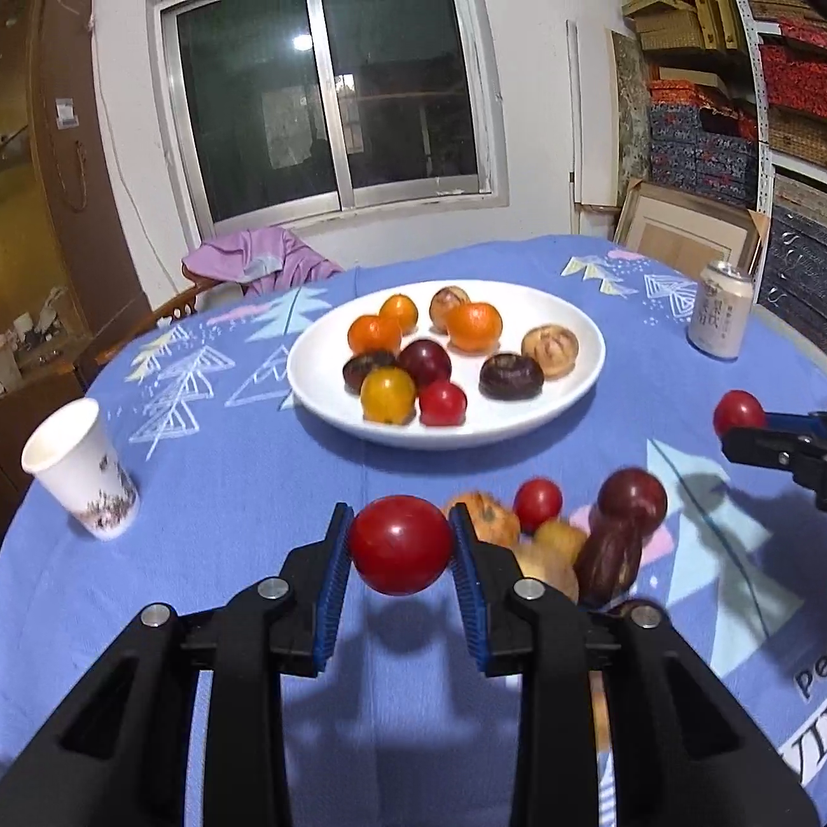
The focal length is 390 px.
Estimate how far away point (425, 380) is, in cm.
27.3
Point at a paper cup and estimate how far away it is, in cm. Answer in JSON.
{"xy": [71, 455], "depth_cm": 17.7}
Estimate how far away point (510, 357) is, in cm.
27.7
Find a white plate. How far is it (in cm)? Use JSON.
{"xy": [318, 354], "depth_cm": 33.7}
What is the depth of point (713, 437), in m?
0.224
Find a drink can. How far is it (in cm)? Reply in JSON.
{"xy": [724, 294], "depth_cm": 25.9}
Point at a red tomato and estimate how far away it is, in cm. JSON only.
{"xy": [399, 538], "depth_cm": 9.9}
